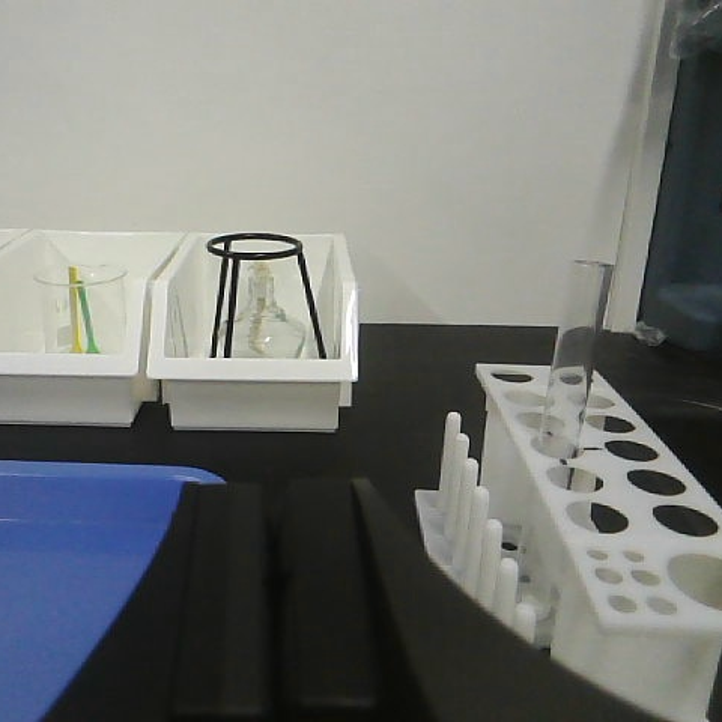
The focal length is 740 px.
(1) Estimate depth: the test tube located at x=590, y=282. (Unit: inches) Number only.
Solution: 13
